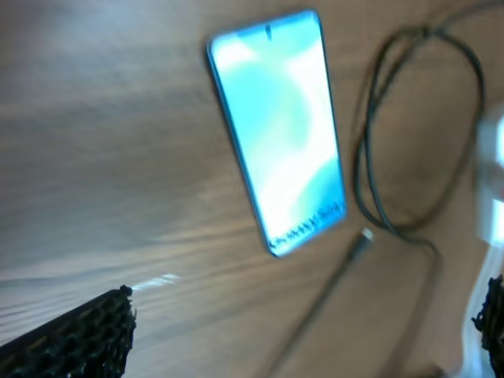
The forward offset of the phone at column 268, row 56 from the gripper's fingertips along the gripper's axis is 14 centimetres.
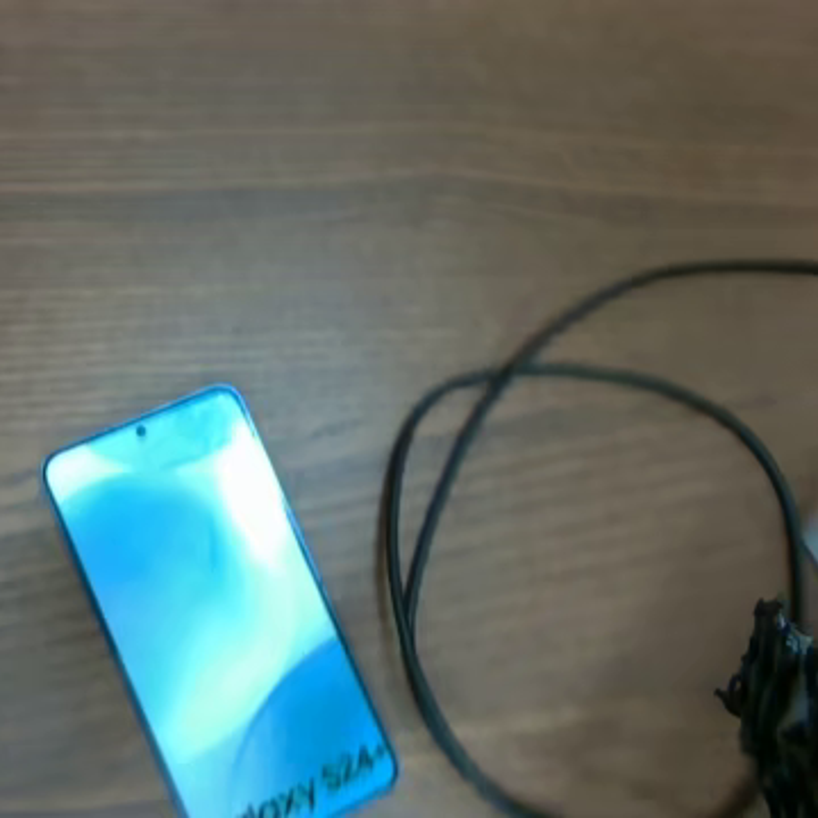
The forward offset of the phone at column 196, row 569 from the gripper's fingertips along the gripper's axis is 14 centimetres.
